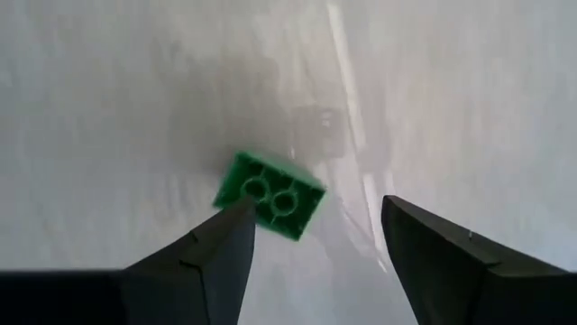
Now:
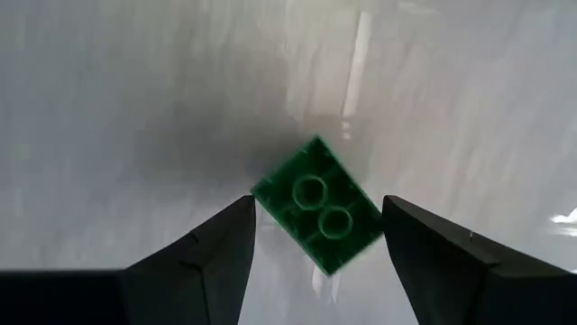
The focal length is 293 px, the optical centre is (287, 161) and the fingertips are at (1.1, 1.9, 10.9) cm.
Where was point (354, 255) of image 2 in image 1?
[307, 222]
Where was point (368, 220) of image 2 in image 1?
[309, 192]
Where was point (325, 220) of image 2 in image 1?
[276, 205]
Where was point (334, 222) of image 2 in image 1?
[284, 203]
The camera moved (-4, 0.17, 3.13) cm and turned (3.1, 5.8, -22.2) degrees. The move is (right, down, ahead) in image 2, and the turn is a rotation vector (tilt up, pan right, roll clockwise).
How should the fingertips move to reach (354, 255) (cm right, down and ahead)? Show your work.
Same point in image 1: (307, 222)
Lens distortion: small
Corrected for the turn = (307, 222) rotated by (-3.1, -5.8, 22.2) degrees = (250, 236)
Disparity in x = 250 - 354 = -104 px
Pixels from centre = 250 - 287 = -37 px
Depth = (focal length * move right - pixels from centre * move ahead) / disparity = (293 * (-4) - (-37) * 3.13) / (-104) = (-1172 - (-115.81)) / (-104) = -1056.19 / (-104) = 10.2 cm
Right of the camera = (x - centre x) * depth / focal length = (354 - 287) * 10.2 / 293 = 2.3 cm
Down from the camera = (y - centre y) * depth / focal length = (255 - 161) * 10.2 / 293 = 3.3 cm
From the fingertips = (right, down, depth) - fingertips = (2.3, 3.3, 10.2) - (1.1, 1.9, 10.9) = (1.2, 1.4, -0.7) cm
Between the fingers? maybe
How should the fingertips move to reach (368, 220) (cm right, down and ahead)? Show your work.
Same point in image 1: (309, 192)
Lens distortion: small
Corrected for the turn = (309, 192) rotated by (-3.1, -5.8, 22.2) degrees = (264, 208)
Disparity in x = 264 - 368 = -104 px
Pixels from centre = 264 - 287 = -23 px
Depth = (focal length * move right - pixels from centre * move ahead) / disparity = (293 * (-4) - (-23) * 3.13) / (-104) = (-1172 - (-71.99)) / (-104) = -1100.01 / (-104) = 10.6 cm
Right of the camera = (x - centre x) * depth / focal length = (368 - 287) * 10.6 / 293 = 2.9 cm
Down from the camera = (y - centre y) * depth / focal length = (220 - 161) * 10.6 / 293 = 2.1 cm
From the fingertips = (right, down, depth) - fingertips = (2.9, 2.1, 10.6) - (1.1, 1.9, 10.9) = (1.8, 0.2, -0.3) cm
Between the fingers? yes
